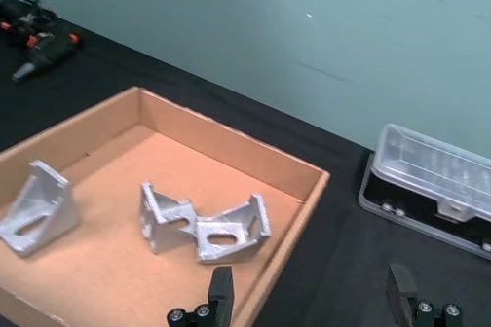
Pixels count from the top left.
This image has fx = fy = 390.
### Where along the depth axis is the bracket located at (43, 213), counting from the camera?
270 mm.

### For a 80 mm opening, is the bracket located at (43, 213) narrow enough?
Yes.

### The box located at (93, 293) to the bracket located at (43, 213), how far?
77 mm.

